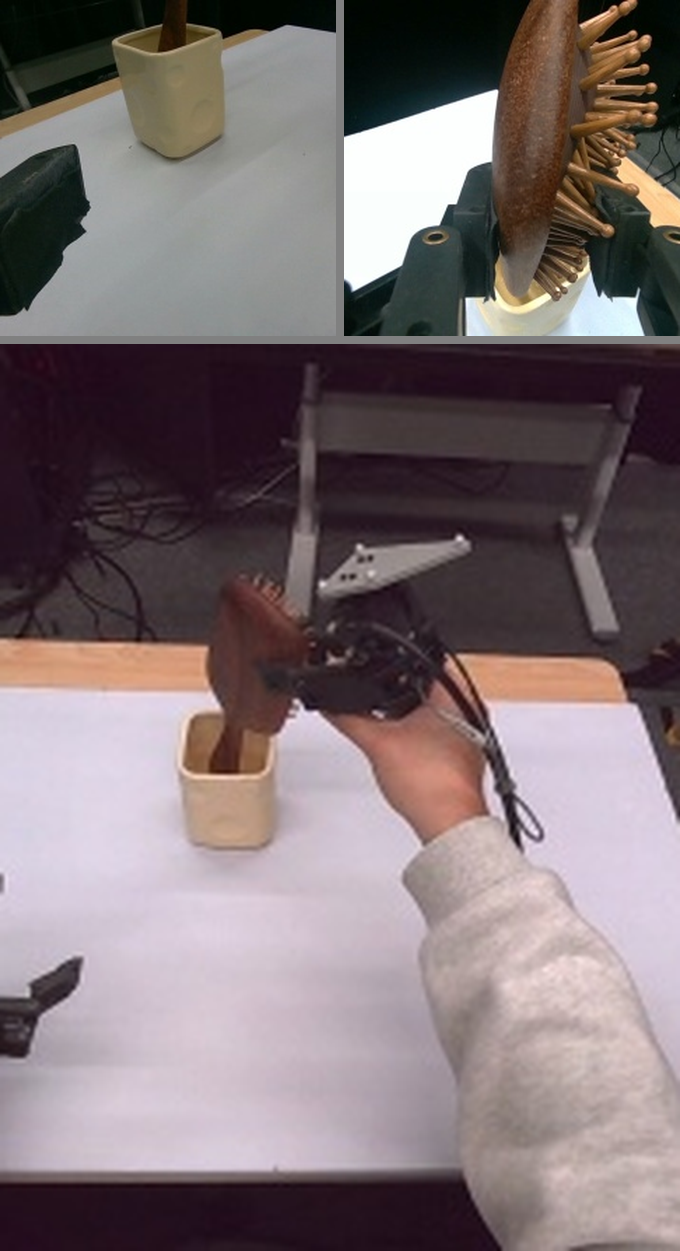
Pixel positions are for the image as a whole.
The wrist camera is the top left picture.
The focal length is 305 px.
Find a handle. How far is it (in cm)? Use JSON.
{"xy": [174, 23], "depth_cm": 26.8}
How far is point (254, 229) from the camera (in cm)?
23.7
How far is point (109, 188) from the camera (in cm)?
28.6
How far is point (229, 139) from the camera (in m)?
0.34
